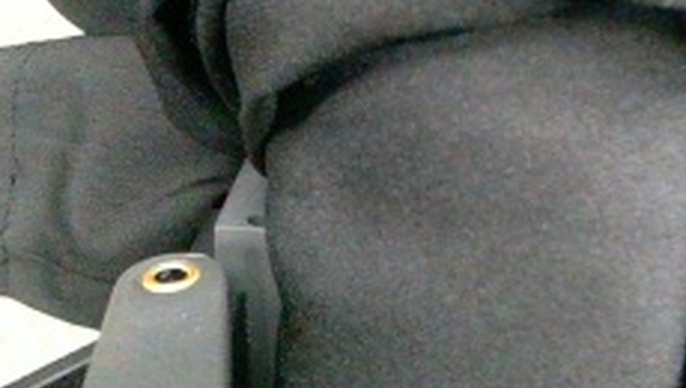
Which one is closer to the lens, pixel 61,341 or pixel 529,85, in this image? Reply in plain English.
Pixel 529,85 is in front.
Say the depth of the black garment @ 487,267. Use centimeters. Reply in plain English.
Its depth is about 6.7 cm.
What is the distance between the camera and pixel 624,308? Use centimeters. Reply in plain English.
About 6.4 cm from the camera.
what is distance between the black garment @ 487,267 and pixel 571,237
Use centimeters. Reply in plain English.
About 0.9 cm apart.
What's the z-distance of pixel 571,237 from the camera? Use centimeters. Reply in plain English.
Close to 6.5 cm.
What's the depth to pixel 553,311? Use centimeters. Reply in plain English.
Looks like 6.5 cm.
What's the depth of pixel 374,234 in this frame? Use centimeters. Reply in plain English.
I'd say 7.2 cm.
